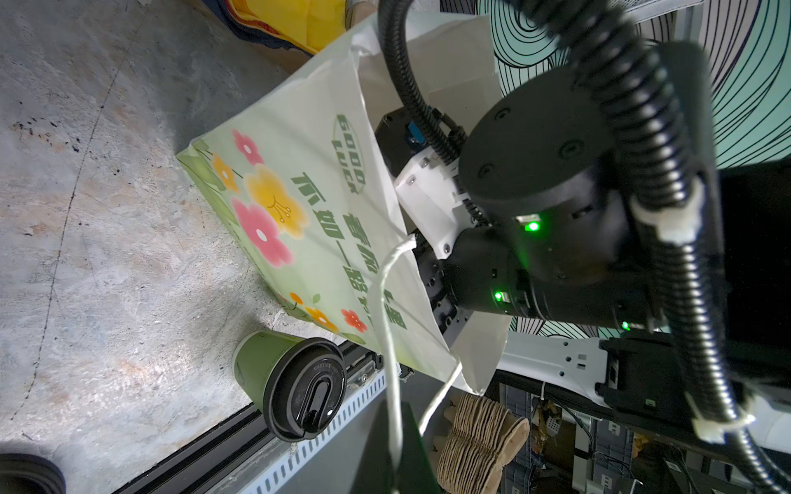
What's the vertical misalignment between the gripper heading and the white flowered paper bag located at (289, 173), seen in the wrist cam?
up 0.053 m
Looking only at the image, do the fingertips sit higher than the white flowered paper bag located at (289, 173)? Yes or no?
no
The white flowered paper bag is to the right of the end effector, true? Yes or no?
no
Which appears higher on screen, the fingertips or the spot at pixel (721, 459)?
the fingertips
